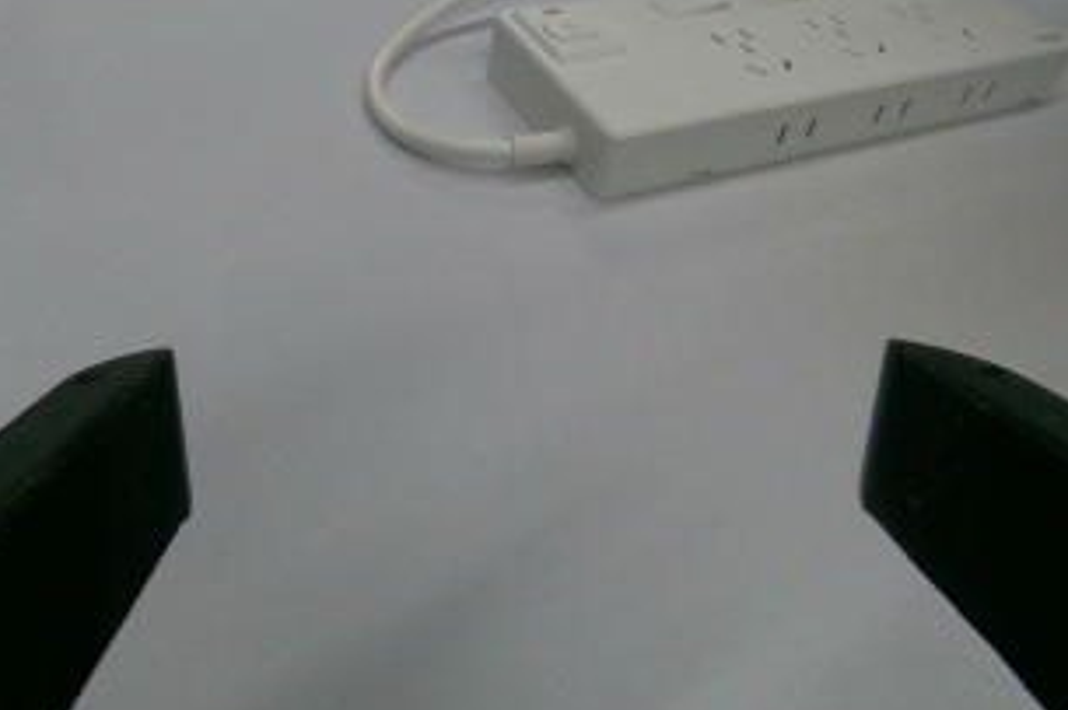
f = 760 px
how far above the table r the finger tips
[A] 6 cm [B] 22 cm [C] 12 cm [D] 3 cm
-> [A] 6 cm
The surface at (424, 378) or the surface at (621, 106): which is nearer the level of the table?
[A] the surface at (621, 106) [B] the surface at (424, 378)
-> [B] the surface at (424, 378)
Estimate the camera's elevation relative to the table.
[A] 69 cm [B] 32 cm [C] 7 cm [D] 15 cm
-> [D] 15 cm
